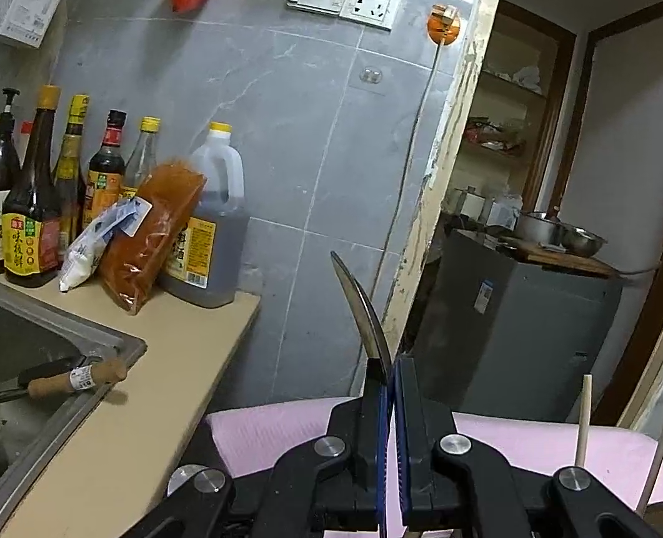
Measured from the camera, the spot at (x=498, y=77) is 5.5 feet away.
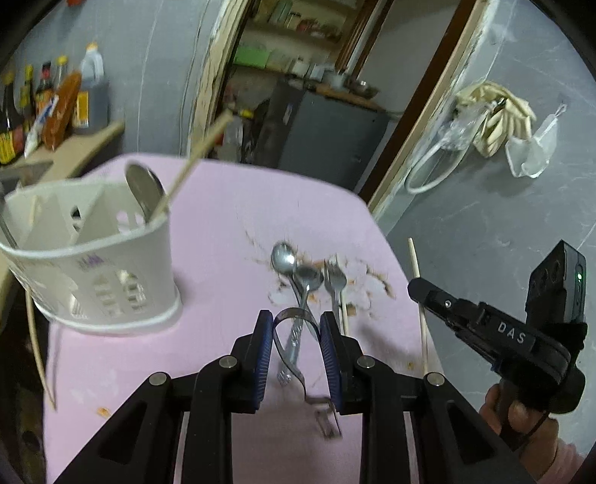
Measured from the camera, the spot at (x=180, y=208) is 1.0 feet away.
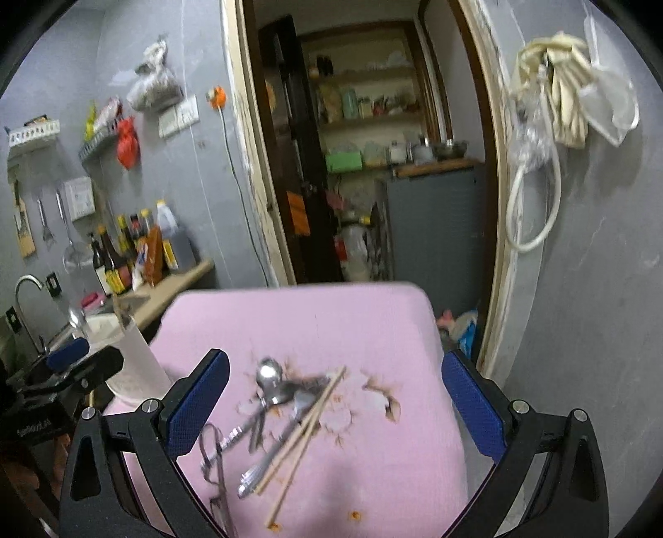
Measured from the camera, the spot at (x=250, y=223) is 2.4 feet away.
